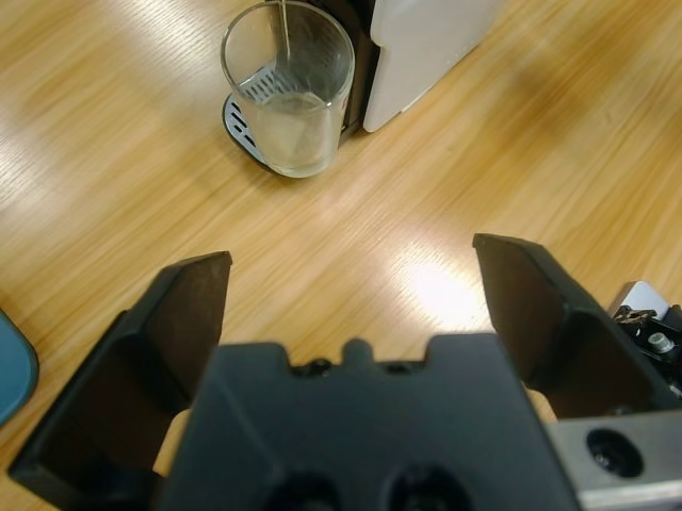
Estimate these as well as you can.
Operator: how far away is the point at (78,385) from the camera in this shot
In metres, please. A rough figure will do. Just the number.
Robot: 0.06
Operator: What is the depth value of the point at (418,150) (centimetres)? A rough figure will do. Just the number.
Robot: 30
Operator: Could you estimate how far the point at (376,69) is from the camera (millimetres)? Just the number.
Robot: 212
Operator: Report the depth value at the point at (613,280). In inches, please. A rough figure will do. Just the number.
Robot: 12
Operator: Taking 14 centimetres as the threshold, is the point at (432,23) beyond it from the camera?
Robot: yes
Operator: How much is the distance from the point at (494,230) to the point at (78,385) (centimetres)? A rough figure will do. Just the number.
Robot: 31
